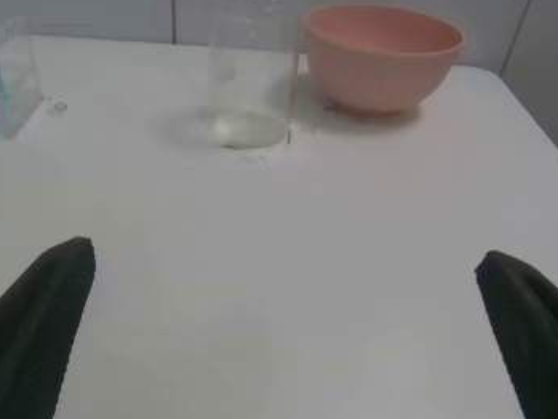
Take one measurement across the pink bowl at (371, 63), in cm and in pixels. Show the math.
Real size: about 12.5 cm
Opposite edges: (309, 58), (454, 58)
Apparent size = 454 - 309 = 145 px
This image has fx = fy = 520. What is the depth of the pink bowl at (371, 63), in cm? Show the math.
Distance = focal length * real size / apparent size = 520 * 12.5 / 145 = 44.8 cm
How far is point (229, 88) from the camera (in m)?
0.42
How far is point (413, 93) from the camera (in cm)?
46.1
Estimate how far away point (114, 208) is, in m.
0.37
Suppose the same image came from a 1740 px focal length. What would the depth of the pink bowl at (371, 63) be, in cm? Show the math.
Distance = focal length * real size / apparent size = 1740 * 12.5 / 145 = 150.0 cm
